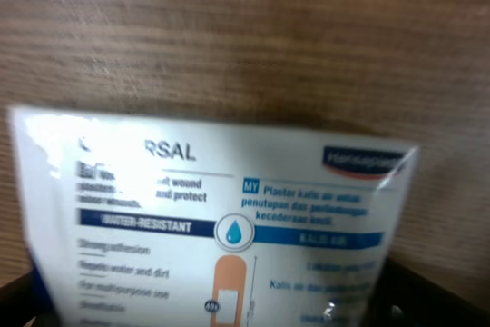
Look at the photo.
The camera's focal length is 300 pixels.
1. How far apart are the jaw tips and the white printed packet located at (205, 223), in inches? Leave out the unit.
1.7
